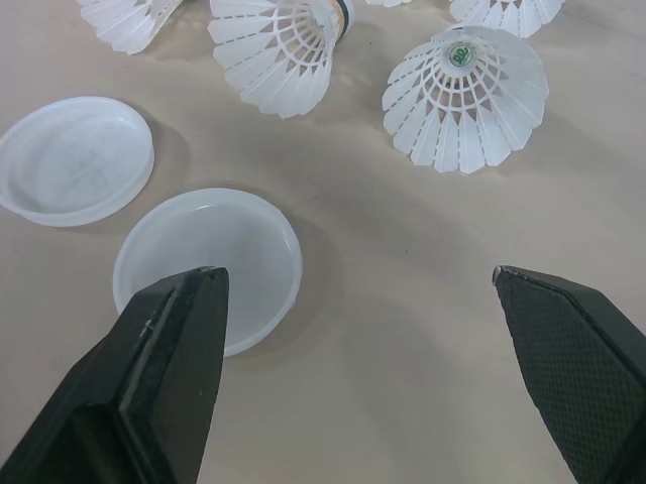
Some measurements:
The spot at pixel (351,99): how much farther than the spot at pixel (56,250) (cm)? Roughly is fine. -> roughly 4 cm
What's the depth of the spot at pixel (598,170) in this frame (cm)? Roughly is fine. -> roughly 16 cm
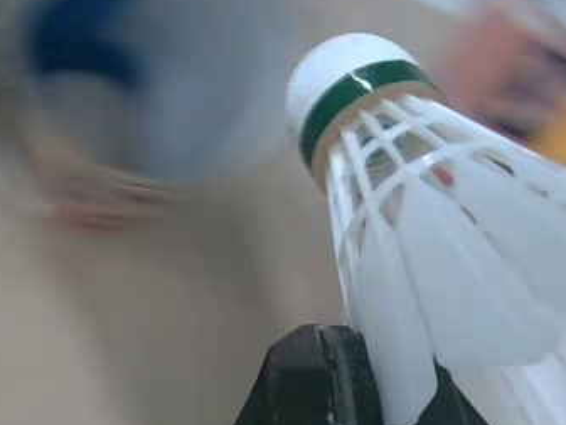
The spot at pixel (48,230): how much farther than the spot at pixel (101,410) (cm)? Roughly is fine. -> roughly 4 cm
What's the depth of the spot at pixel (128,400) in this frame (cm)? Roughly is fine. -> roughly 22 cm
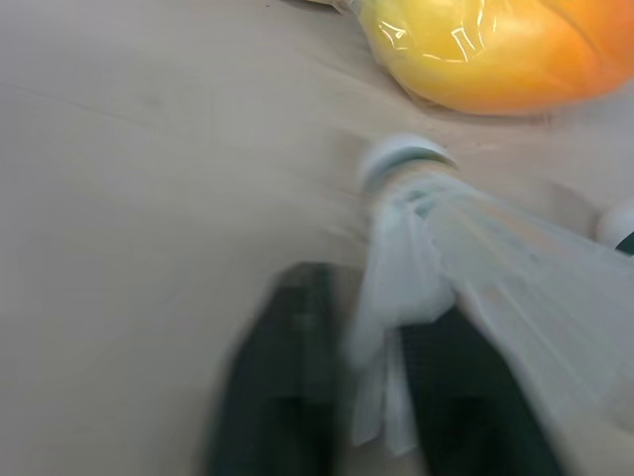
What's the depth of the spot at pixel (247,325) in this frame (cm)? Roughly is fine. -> roughly 8 cm
